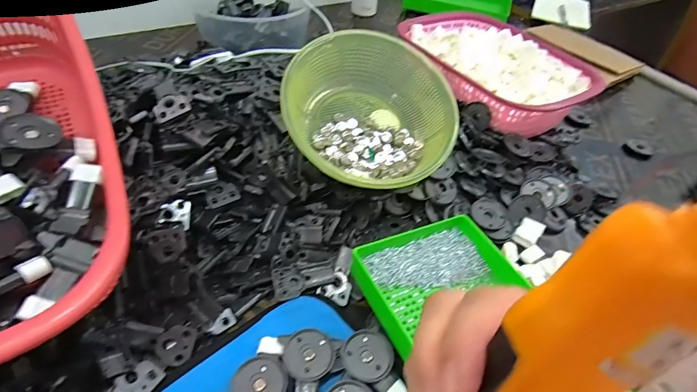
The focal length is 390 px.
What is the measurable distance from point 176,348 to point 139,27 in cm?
67.2

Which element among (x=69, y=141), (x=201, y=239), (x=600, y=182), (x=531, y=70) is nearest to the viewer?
(x=69, y=141)

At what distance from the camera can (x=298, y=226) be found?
16.64 inches

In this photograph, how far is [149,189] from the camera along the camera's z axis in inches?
14.82

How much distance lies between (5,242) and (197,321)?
6.00 inches

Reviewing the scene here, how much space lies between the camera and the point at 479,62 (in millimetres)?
598

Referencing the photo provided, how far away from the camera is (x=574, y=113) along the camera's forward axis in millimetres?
667

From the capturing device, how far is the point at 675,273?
93mm

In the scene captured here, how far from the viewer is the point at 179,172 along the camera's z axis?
39.6 centimetres

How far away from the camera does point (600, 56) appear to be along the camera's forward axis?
82.3 cm

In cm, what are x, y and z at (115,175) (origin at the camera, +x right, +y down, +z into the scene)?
(-16.6, -1.4, 27.7)

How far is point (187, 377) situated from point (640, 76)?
0.942 meters

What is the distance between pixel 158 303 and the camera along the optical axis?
0.359 m

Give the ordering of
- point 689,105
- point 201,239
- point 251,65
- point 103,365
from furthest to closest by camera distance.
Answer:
point 689,105 → point 251,65 → point 201,239 → point 103,365

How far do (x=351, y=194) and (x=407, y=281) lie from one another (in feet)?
0.390

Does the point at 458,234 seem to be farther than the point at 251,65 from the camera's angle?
No

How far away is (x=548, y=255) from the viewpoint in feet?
1.457

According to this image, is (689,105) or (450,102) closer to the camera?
(450,102)

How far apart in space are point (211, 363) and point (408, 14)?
33.90 inches

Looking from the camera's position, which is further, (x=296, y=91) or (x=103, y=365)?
(x=296, y=91)

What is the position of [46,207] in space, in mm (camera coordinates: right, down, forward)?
(-244, 9, 315)

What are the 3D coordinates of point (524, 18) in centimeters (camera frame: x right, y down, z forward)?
(43.2, -43.8, 95.7)

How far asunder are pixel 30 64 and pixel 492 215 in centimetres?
53.8
